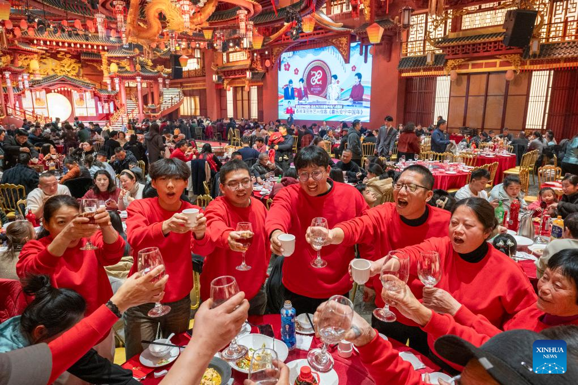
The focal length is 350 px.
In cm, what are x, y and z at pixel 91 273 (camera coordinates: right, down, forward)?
(-112, 46, 196)

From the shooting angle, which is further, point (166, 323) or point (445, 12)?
point (445, 12)

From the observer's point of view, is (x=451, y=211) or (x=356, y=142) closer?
(x=451, y=211)

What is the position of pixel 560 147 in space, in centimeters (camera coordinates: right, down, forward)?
(697, -116, 888)

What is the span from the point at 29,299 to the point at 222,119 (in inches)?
803

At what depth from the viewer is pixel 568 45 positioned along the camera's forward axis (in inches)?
376

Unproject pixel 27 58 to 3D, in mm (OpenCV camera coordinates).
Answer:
(-15151, -7764, 20047)

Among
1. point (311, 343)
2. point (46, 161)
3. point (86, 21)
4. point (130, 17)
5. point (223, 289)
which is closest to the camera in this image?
point (223, 289)

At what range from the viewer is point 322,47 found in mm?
15898

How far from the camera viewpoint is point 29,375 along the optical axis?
0.99 metres

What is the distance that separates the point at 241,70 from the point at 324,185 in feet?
61.9

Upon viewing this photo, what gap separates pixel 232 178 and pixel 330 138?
10.1 m

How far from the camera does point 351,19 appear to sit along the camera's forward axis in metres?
14.4

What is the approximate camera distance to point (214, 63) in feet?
68.3

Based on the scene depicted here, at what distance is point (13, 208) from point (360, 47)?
517 inches

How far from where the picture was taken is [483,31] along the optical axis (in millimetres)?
11156

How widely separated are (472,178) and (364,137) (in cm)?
778

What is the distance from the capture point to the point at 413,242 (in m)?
2.04

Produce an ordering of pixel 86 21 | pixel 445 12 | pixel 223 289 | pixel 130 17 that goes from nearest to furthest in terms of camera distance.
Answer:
pixel 223 289
pixel 130 17
pixel 445 12
pixel 86 21

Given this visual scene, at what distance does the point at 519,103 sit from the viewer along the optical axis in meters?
11.5

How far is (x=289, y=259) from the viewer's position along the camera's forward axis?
226 cm

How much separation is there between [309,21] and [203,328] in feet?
38.1

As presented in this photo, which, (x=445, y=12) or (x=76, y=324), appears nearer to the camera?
(x=76, y=324)
